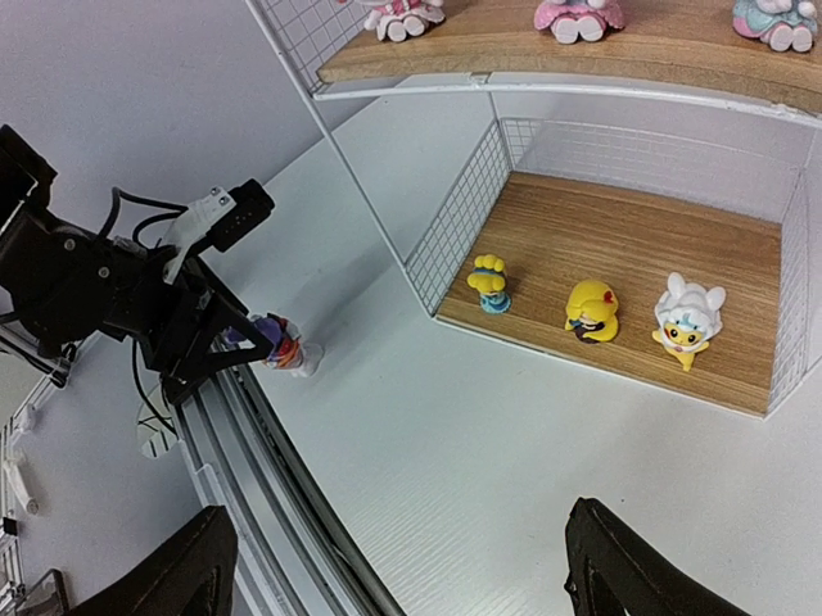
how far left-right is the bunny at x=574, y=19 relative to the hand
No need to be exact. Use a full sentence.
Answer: Lining my fingers up with the bunny at x=574, y=19 takes a sideways move of 0.07 m right.
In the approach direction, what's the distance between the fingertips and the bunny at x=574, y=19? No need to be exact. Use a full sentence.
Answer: The gripper's remaining advance to be level with the bunny at x=574, y=19 is 0.10 m.
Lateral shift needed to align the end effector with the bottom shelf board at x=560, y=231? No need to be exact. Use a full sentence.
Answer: The side offset from the fingertips to the bottom shelf board at x=560, y=231 works out to 0.15 m right.
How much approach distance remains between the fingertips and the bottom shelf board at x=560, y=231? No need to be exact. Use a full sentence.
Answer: The gripper's remaining advance to be level with the bottom shelf board at x=560, y=231 is 0.32 m.
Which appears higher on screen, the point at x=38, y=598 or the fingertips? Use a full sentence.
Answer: In the picture, the fingertips appear higher than the point at x=38, y=598.
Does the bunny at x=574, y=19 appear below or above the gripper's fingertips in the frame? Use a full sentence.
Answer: In the frame, the bunny at x=574, y=19 is above the gripper's fingertips.
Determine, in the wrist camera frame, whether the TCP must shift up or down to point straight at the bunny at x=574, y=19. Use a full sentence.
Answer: In the gripper's camera frame, the direction toward the bunny at x=574, y=19 is up.
